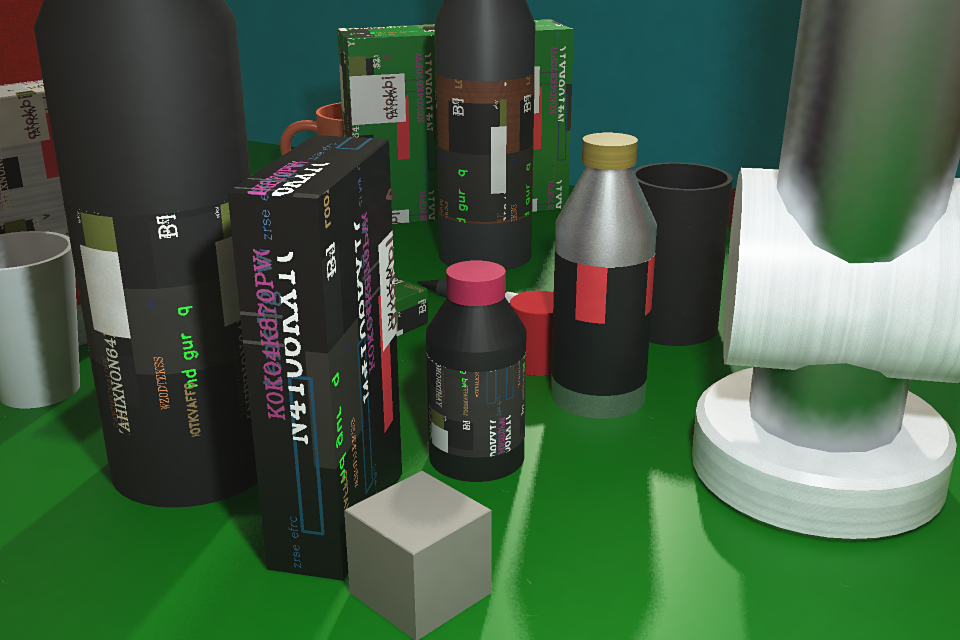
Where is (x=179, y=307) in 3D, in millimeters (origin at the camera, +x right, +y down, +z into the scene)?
(-140, -6, 490)

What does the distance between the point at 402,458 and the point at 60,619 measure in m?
0.191

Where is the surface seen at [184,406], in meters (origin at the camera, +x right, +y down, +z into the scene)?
(-0.143, 0.042, 0.510)

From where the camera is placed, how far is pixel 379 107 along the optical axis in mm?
893

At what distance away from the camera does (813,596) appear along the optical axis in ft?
1.529

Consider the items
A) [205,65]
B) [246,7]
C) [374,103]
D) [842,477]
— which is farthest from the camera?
[246,7]

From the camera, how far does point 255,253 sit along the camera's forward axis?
1.374 ft

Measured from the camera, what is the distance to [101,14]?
1.437 feet

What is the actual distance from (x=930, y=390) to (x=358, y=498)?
0.370 m

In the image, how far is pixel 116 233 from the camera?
0.473 m

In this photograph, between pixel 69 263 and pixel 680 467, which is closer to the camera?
pixel 680 467

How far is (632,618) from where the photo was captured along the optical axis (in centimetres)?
45.3

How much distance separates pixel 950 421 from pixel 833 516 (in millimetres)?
160

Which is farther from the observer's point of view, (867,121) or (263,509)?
(263,509)

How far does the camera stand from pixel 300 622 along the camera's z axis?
451 mm

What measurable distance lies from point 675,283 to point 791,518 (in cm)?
22.0

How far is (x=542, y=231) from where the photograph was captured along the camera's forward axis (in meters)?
0.919
